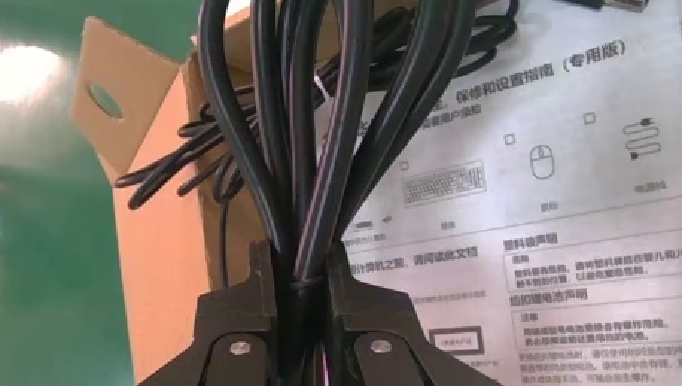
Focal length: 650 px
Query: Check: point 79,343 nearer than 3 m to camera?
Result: Yes.
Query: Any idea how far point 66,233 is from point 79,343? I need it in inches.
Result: Approximately 10.7 in.
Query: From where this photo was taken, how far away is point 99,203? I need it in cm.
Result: Approximately 146.4 cm.
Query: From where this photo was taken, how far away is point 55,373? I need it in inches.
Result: Approximately 58.3 in.
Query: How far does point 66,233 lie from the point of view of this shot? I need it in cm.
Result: Approximately 150.9 cm.
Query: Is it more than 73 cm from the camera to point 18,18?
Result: Yes.
